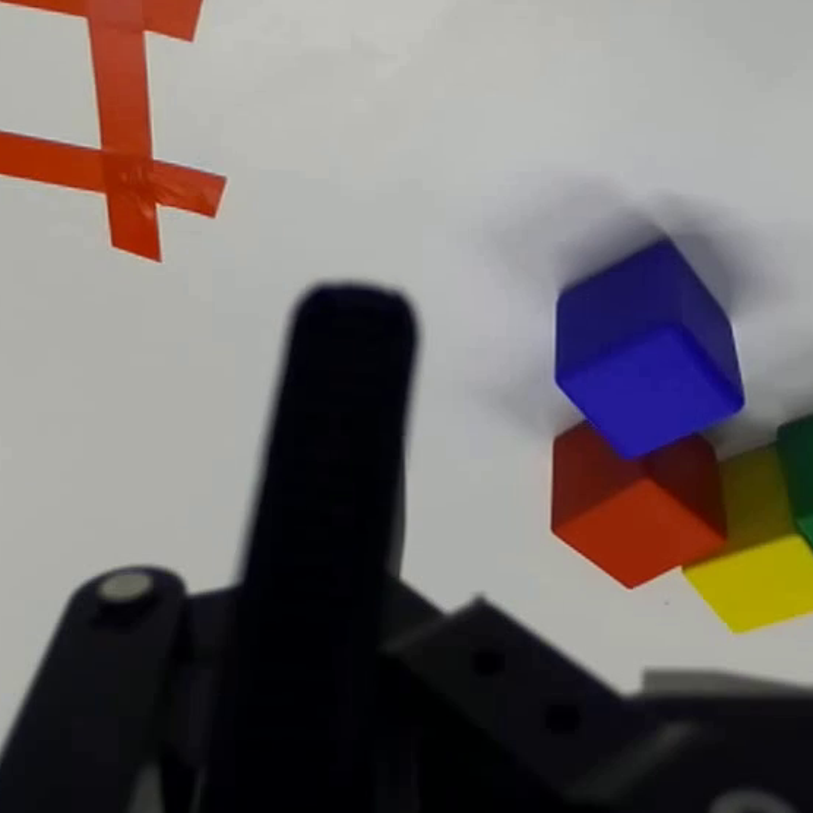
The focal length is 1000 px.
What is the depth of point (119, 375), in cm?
42.2
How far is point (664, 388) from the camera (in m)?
0.34
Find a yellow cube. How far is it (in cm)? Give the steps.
Position in the image: (762, 581)
Edge pixels: (686, 577), (795, 526)
Apparent size = √((795 − 686)² + (577 − 526)²) = 120 px
Physical size ≈ 4.8 cm
Distance from the camera = focal length × physical size ÷ apparent size = 1000 × 4.8 ÷ 120 = 40.0 cm
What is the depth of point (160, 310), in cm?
39.8
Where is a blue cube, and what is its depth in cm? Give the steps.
Position in the image: (645, 332)
Edge pixels: (602, 271), (685, 436)
Apparent size = √((685 − 602)² + (436 − 271)²) = 185 px
Physical size ≈ 6.6 cm
Distance from the camera = focal length × physical size ÷ apparent size = 1000 × 6.6 ÷ 185 = 35.7 cm
